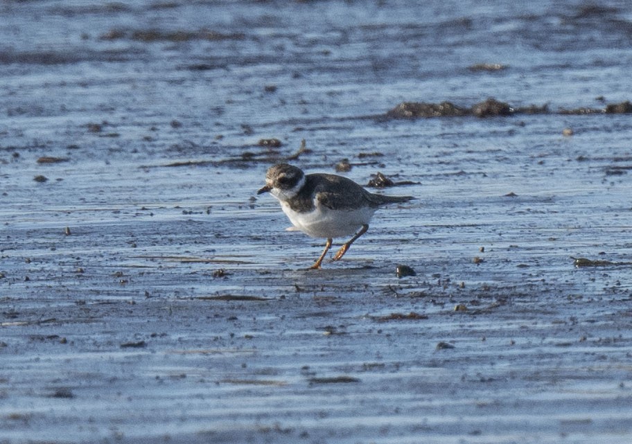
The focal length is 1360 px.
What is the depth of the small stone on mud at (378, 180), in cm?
1028.1
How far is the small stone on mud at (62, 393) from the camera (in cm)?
523.4
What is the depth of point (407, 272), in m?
7.445
